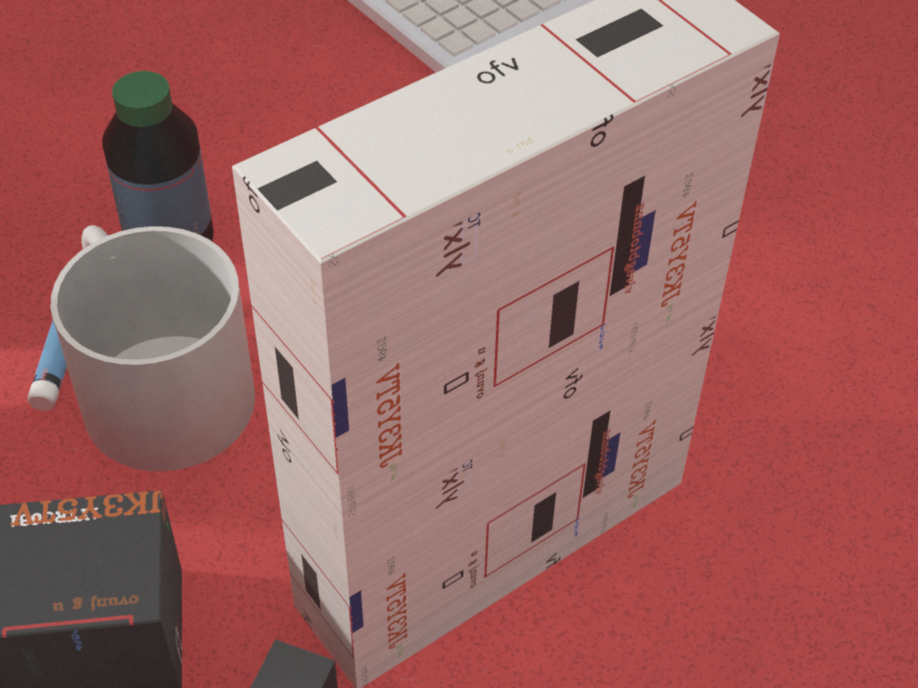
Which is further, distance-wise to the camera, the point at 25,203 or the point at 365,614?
the point at 25,203

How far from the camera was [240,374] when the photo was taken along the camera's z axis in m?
0.75

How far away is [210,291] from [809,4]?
48.7 cm

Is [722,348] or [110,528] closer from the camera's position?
[110,528]

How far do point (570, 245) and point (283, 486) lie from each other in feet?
0.55

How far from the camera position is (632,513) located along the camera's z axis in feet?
2.45

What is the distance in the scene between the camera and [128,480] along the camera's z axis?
0.76 meters

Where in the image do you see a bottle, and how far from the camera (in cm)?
(155, 159), 79.5 cm

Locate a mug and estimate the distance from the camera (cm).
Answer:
[152, 318], 80.2 cm

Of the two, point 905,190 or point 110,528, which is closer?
point 110,528

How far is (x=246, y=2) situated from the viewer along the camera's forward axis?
39.92 inches

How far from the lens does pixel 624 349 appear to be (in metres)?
0.63

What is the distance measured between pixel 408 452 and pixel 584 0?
0.51 metres

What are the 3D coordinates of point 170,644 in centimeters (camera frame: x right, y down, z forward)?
(-12.7, 13.2, 65.6)

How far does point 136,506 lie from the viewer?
0.67 m

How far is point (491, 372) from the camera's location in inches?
22.56

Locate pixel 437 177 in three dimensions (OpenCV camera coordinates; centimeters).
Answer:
(-0.7, -5.5, 49.0)

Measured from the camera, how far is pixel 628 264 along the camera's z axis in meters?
0.58

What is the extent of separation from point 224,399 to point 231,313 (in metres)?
0.05
